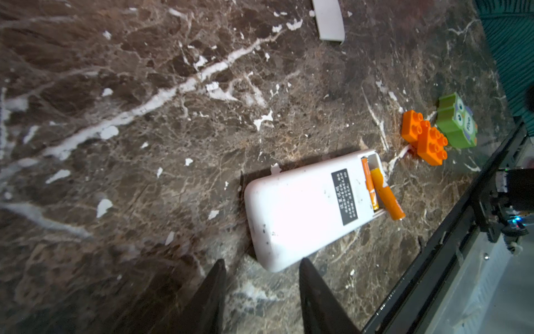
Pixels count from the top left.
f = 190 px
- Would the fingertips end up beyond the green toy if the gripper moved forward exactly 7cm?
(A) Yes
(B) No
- B
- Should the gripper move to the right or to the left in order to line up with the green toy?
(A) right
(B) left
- A
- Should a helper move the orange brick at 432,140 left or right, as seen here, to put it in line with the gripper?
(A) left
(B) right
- A
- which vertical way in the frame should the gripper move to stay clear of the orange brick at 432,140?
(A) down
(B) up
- A
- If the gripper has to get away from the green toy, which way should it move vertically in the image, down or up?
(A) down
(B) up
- A
